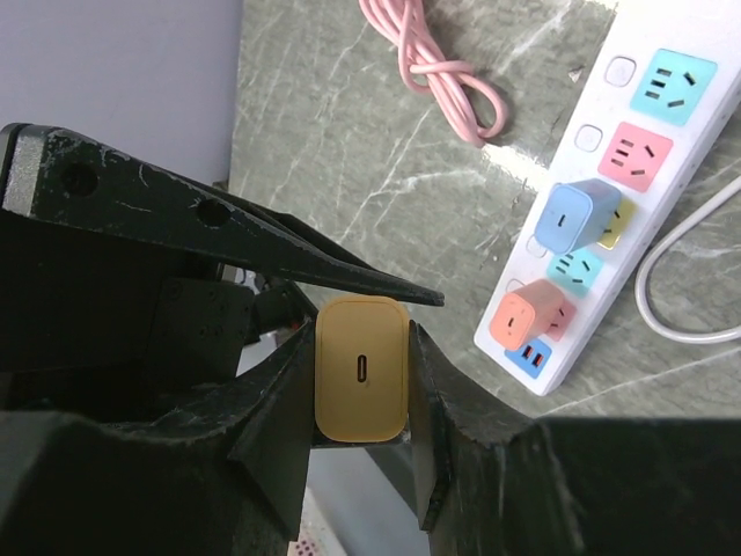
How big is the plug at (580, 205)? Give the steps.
Real span ≈ 5.4 cm
Edges: (557, 254), (594, 178)
Span in pixels = √((594 − 557)² + (254 − 178)²) = 85 px
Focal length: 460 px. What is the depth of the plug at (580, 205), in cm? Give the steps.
Distance = focal length × real span / span in pixels = 460 × 5.4 / 85 = 29.2 cm
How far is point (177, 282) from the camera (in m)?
0.15
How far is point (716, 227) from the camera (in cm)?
27.9
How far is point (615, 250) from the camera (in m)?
0.30
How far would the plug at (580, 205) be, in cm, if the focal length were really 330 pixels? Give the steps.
Distance = focal length × real span / span in pixels = 330 × 5.4 / 85 = 21.0 cm
